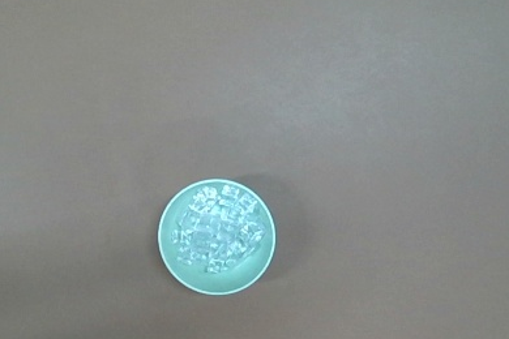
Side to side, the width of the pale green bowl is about 13.9 cm.
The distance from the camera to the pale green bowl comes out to 60.8 cm.
